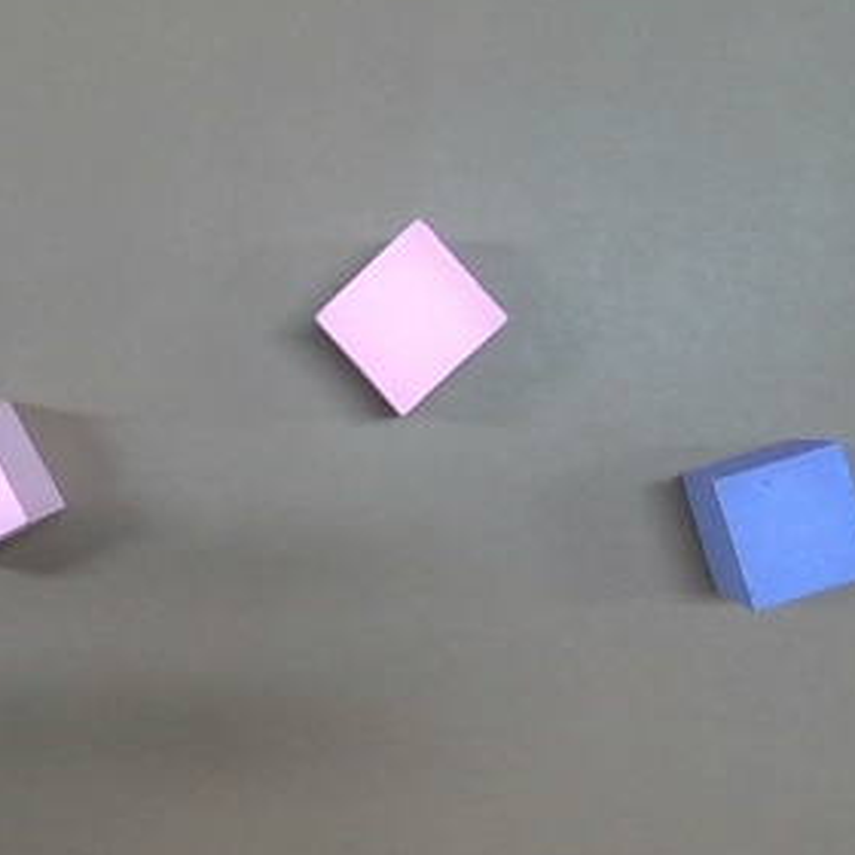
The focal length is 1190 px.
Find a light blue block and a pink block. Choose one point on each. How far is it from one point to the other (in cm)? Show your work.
Light blue block: at (780, 511), depth ≈ 51.1 cm
Pink block: at (413, 312), depth ≈ 51.0 cm
Difference in the image plane ≈ 18.0 cm
Depth difference = 51.1 - 51.0 = 0.1 cm
Total distance = √(difference in the image plane² + depth difference²) = √(18.0² + 0.1²) = 18.0 cm
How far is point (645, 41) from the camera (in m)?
0.544
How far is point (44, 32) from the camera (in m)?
0.556
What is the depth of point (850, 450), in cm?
56.3
